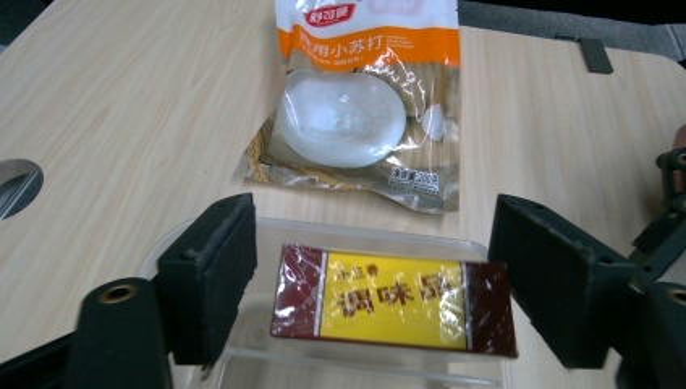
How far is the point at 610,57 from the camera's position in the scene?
0.332 metres

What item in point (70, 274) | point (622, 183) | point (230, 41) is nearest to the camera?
point (70, 274)

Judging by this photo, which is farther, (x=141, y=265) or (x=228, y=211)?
(x=141, y=265)

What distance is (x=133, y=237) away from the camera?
8.86 inches

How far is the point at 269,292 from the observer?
0.692 feet

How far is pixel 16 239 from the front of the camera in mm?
221

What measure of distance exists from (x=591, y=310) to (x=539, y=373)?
0.161 m

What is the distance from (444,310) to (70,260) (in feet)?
0.765

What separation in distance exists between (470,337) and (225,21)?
0.352 m

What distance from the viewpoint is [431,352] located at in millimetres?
87

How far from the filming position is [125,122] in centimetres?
27.1

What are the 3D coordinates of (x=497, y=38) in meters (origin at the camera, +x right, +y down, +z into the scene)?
(0.149, -0.152, 0.338)

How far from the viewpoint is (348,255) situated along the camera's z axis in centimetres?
9.4

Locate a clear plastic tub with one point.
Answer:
(338, 234)

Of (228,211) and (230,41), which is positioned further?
(230,41)

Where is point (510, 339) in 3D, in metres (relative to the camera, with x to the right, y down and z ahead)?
(0.037, 0.032, 0.077)

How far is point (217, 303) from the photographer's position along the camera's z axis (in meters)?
0.073

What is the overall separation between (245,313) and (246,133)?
0.134 metres
